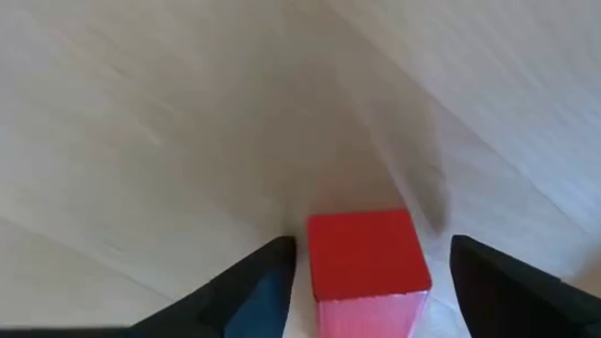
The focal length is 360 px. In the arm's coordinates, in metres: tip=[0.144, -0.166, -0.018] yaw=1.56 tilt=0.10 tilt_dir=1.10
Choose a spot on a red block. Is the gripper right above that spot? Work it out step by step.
Red block: pixel (368, 266)
Spot straight below the gripper: (367, 260)
Offset right in the image ≈ -0.003 m
Offset up in the image ≈ 0.009 m
Image right, in the arm's axes = (cos(yaw), sin(yaw)) = (cos(1.56), sin(1.56)) = (0.011, 1.000)
Image up, in the arm's axes = (-sin(yaw), cos(yaw)) = (-1.000, 0.011)
Move = offset right * image right + offset up * image up = -0.003 * (0.011, 1.000) + 0.009 * (-1.000, 0.011) = (-0.009, -0.003) m
Target = tip + move = (0.144, -0.166) + (-0.009, -0.003) = (0.135, -0.169) m
Distance to move = sqrt((-0.009)^2 + (-0.003)^2) = 0.009 m
Lined up (within 0.02 m)? 0.009 < 0.02, so yes
